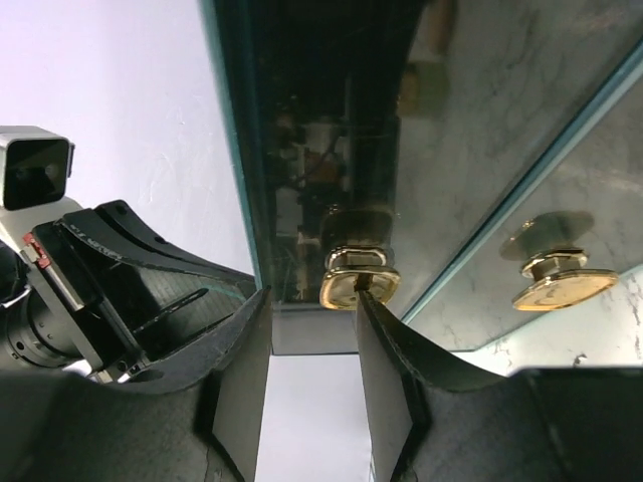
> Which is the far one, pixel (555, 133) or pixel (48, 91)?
Pixel (48, 91).
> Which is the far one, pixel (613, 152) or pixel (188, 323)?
Pixel (188, 323).
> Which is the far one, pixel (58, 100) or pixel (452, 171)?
Pixel (58, 100).
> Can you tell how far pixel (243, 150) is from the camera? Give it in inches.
3.9 in.
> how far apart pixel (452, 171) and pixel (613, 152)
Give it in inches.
1.6 in.
